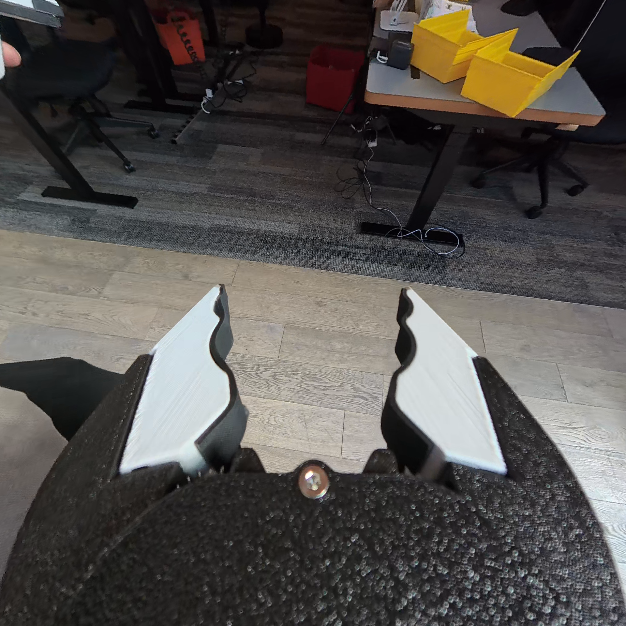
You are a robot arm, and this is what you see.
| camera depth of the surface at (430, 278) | 1.3 meters |
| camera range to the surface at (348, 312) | 1.2 meters |
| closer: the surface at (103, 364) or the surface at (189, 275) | the surface at (103, 364) |
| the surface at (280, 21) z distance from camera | 3.0 meters |
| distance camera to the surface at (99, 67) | 1.4 meters |
